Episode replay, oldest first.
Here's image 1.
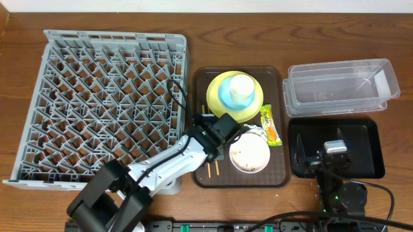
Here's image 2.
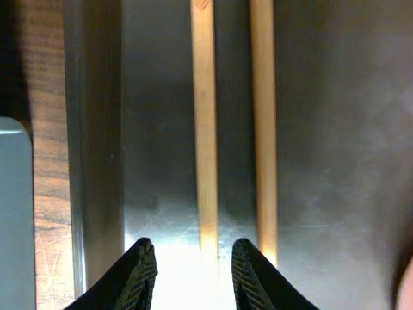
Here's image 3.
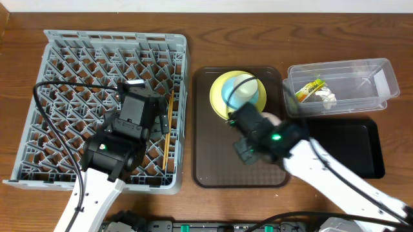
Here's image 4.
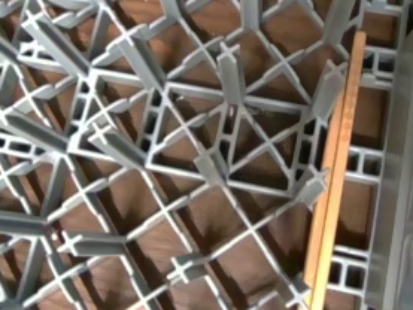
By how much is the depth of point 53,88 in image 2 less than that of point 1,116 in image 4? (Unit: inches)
7.1
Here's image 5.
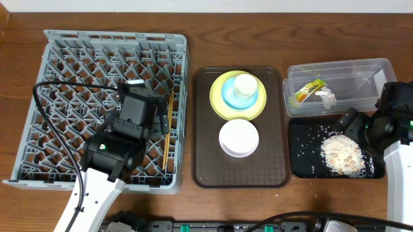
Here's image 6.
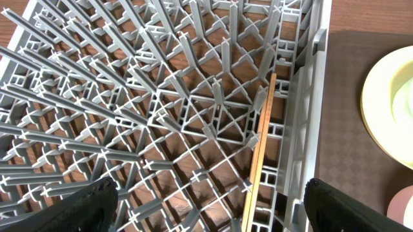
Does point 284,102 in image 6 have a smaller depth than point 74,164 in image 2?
no
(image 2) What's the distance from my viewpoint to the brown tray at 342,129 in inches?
4.2
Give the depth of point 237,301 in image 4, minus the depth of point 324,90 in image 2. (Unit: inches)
7.8
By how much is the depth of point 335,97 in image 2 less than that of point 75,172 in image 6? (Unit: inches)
8.5
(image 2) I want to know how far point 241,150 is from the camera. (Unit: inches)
4.2
